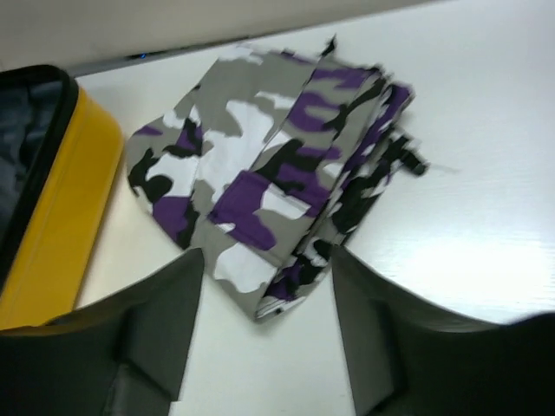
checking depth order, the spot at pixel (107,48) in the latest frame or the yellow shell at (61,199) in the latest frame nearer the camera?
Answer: The yellow shell at (61,199) in the latest frame
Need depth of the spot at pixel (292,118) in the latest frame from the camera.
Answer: 14.9 inches
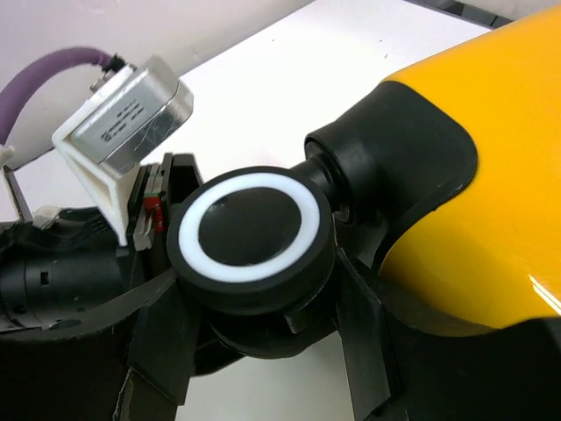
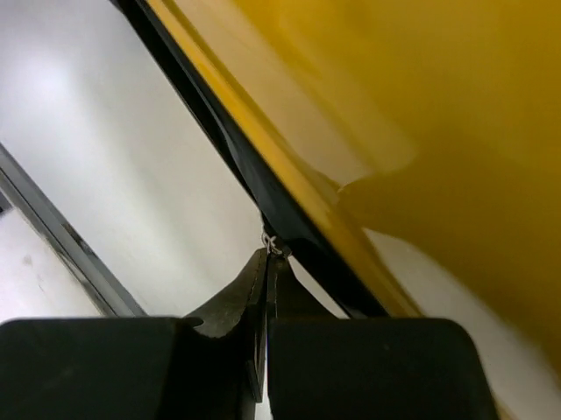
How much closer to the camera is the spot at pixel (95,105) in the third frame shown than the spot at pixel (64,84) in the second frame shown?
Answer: 8.6 inches
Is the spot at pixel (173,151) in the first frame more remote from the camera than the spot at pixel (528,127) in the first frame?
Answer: Yes
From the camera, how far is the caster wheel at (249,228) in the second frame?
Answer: 4.3 inches
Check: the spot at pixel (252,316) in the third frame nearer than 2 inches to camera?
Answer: No
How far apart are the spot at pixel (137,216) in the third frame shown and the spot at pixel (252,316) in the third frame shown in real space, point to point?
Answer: 8.6 inches
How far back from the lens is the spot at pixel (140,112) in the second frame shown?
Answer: 5.2 inches
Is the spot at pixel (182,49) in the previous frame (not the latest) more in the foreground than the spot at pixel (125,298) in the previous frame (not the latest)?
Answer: No
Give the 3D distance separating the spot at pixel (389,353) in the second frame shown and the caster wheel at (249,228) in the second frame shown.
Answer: 2.2 inches
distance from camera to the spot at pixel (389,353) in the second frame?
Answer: 2.8 inches
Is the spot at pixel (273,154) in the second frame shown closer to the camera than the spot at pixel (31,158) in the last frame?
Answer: No
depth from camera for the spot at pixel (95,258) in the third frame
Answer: 10.5 inches
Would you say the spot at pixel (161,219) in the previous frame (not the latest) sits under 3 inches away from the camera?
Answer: No
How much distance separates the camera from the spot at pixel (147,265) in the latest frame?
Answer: 10.2 inches
